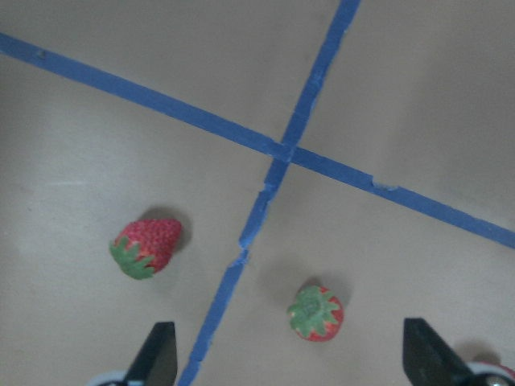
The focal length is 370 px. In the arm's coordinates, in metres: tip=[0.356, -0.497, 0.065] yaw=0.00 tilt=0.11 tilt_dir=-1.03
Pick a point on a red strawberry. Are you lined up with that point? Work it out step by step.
Red strawberry: pixel (142, 249)
Going straight down, the gripper lands at: (272, 266)
Error right in the picture ~ -0.069 m
Error up in the picture ~ 0.024 m
Picture right, in the arm's axes = (cos(yaw), sin(yaw)) = (cos(0.00), sin(0.00)) = (1.000, 0.000)
Picture up, in the arm's axes = (-sin(yaw), cos(yaw)) = (0.000, 1.000)
Move = error right * picture right + error up * picture up = -0.069 * (1.000, 0.000) + 0.024 * (0.000, 1.000) = (-0.069, 0.024) m
Goal = tip + move = (0.356, -0.497) + (-0.069, 0.024) = (0.287, -0.473) m
Length of the move = sqrt((-0.069)**2 + 0.024**2) = 0.073 m
Lined up (within 0.02 m)? 0.073 >= 0.02, so no
